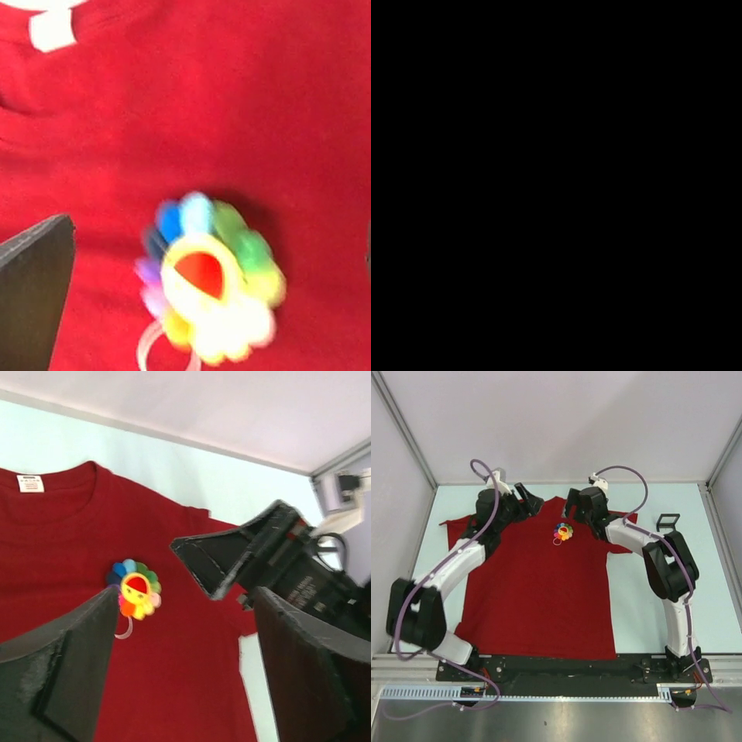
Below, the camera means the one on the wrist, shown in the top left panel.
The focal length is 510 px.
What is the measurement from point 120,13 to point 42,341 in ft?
0.634

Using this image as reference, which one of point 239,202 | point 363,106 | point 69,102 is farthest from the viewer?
point 69,102

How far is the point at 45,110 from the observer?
29.1cm

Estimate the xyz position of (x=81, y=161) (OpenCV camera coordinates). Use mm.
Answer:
(-54, -13, 274)

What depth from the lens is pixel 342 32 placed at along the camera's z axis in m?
0.212

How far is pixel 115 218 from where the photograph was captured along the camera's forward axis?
0.261 metres

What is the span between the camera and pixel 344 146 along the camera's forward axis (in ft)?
0.685

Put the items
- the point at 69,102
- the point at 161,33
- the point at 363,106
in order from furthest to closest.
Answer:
the point at 69,102
the point at 161,33
the point at 363,106

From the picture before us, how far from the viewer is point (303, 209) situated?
216 millimetres

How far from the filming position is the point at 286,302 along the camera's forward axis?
8.51 inches

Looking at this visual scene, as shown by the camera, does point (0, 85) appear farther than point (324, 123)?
Yes

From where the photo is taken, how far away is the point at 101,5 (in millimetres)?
279

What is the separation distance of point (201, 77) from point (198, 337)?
0.395 ft

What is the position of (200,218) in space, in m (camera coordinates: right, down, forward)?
(0.007, 0.015, 0.228)

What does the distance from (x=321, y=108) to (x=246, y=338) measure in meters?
0.104

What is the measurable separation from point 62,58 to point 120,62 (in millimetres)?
38

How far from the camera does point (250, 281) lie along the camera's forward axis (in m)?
0.217

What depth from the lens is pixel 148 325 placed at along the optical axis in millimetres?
249

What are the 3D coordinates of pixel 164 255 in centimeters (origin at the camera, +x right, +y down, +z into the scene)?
(-1.0, 3.2, 23.9)

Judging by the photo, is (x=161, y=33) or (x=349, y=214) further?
(x=161, y=33)

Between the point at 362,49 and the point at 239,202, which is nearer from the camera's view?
the point at 362,49

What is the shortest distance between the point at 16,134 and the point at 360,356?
21.6 centimetres

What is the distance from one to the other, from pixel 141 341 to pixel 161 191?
0.073 m
